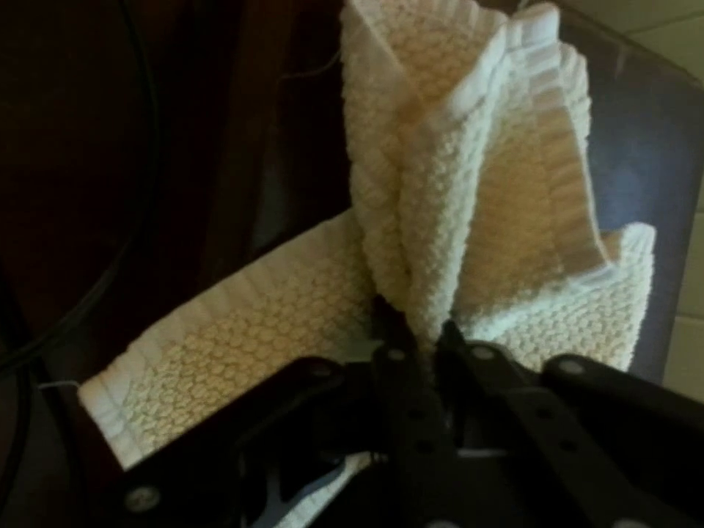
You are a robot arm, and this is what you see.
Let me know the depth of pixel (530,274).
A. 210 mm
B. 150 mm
B
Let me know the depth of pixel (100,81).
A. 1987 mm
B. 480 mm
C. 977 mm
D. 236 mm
D
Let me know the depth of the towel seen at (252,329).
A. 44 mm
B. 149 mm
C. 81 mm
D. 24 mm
B
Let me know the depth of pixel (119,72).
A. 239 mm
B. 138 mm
A
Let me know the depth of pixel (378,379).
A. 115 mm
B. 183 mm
A
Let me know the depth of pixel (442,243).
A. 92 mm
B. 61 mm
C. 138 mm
C
